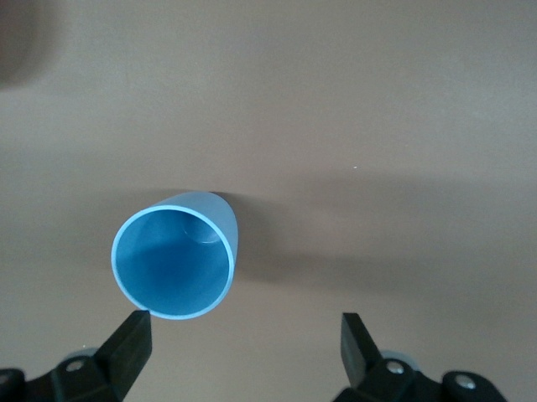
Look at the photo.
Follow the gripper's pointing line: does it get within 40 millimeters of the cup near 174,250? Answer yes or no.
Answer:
No.
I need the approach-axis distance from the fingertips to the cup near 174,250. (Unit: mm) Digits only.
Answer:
121
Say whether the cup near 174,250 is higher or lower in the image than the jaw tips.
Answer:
Higher.
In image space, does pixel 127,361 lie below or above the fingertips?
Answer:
Below.
